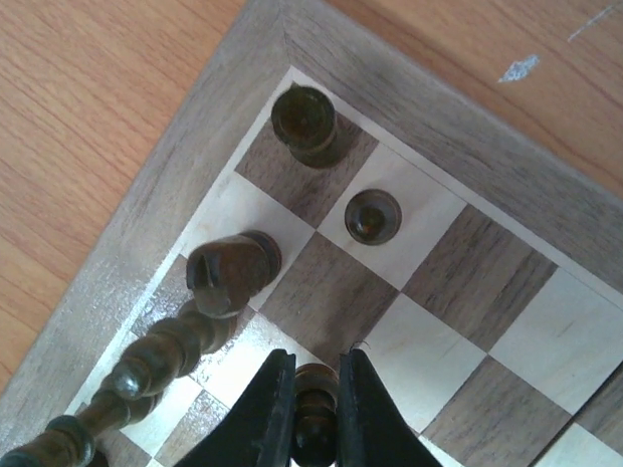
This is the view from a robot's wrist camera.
- Tell me which of the dark pawn @ [372, 215] and pixel [363, 169] is more distant from the lens.
= pixel [363, 169]
- From this vantage point, how far off is the dark rook @ [302, 124], in centimetres? No need to be exact.
= 8
- depth check: pixel [522, 383] beyond the dark knight @ [230, 271]? Answer yes or no.
= yes
- Depth of pixel [187, 94] from the viewer, in centimetres? No need to be exact.
= 12
